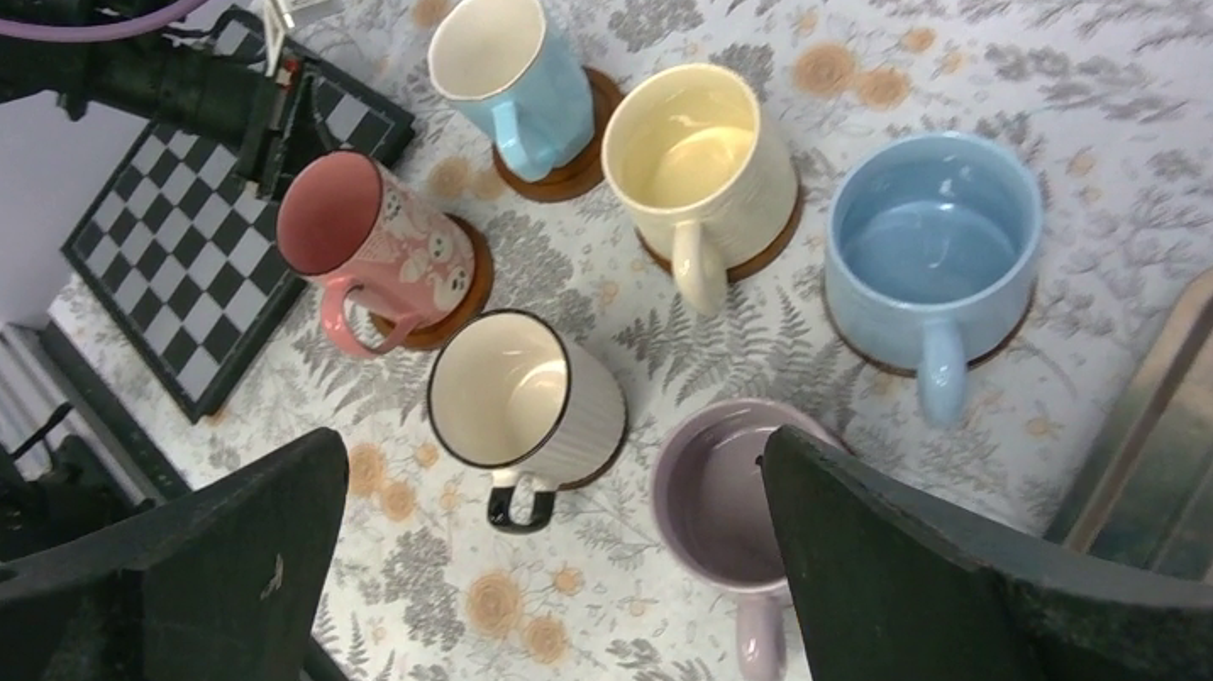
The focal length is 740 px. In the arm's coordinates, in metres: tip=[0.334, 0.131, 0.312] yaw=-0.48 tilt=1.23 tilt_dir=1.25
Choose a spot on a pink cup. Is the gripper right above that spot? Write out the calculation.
Pink cup: pixel (370, 239)
Going straight down, the gripper lands at: (790, 534)
Gap right in the image ≈ -0.206 m
Gap up in the image ≈ 0.170 m
Image right, in the arm's axes = (cos(yaw), sin(yaw)) = (cos(-0.48), sin(-0.48)) = (0.887, -0.462)
Image up, in the arm's axes = (-sin(yaw), cos(yaw)) = (0.462, 0.887)
Move = gap right × image right + gap up × image up = -0.206 × (0.887, -0.462) + 0.170 × (0.462, 0.887) = (-0.104, 0.246) m
New position = tip + move = (0.334, 0.131) + (-0.104, 0.246) = (0.230, 0.377) m
Distance to move = √((-0.104)² + 0.246²) = 0.267 m
Lined up (within 0.02 m)? 0.267 ≥ 0.02, so no
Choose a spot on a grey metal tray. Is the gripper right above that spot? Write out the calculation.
Grey metal tray: pixel (1163, 514)
Going straight down, the gripper lands at: (790, 534)
Gap right in the image ≈ 0.174 m
Gap up in the image ≈ 0.003 m
Image right, in the arm's axes = (cos(yaw), sin(yaw)) = (cos(-0.48), sin(-0.48)) = (0.887, -0.462)
Image up, in the arm's axes = (-sin(yaw), cos(yaw)) = (0.462, 0.887)
Move = gap right × image right + gap up × image up = 0.174 × (0.887, -0.462) + 0.003 × (0.462, 0.887) = (0.156, -0.078) m
New position = tip + move = (0.334, 0.131) + (0.156, -0.078) = (0.490, 0.053) m
Distance to move = √(0.156² + (-0.078)²) = 0.174 m
Lined up (within 0.02 m)? 0.174 ≥ 0.02, so no
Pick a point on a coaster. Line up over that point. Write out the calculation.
Coaster: pixel (575, 178)
Going straight down, the gripper lands at: (790, 534)
Gap right in the image ≈ -0.122 m
Gap up in the image ≈ 0.252 m
Image right, in the arm's axes = (cos(yaw), sin(yaw)) = (cos(-0.48), sin(-0.48)) = (0.887, -0.462)
Image up, in the arm's axes = (-sin(yaw), cos(yaw)) = (0.462, 0.887)
Move = gap right × image right + gap up × image up = -0.122 × (0.887, -0.462) + 0.252 × (0.462, 0.887) = (0.008, 0.280) m
New position = tip + move = (0.334, 0.131) + (0.008, 0.280) = (0.342, 0.411) m
Distance to move = √(0.008² + 0.280²) = 0.280 m
Lined up already (within 0.02 m)? 0.280 ≥ 0.02, so no
